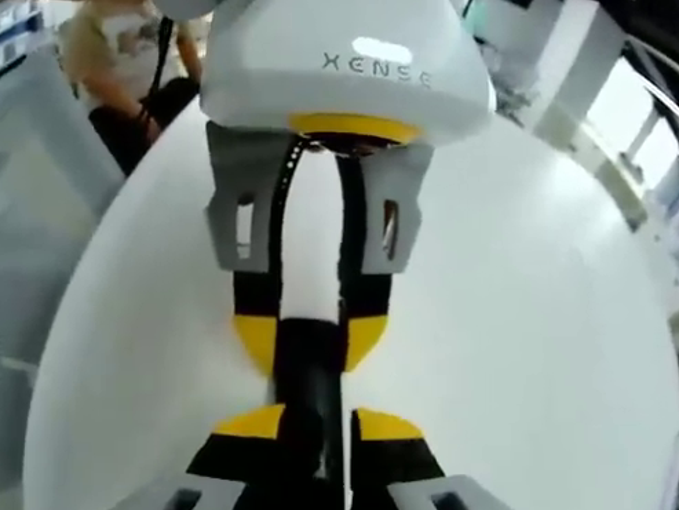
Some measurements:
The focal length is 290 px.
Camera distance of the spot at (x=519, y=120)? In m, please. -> 2.320
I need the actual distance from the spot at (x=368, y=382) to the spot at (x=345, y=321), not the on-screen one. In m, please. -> 0.056
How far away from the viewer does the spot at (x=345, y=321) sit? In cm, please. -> 14.6
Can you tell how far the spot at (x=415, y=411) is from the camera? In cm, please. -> 16.8
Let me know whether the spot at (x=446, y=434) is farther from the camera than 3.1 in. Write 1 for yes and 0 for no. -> 1
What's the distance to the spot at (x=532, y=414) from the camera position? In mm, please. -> 183
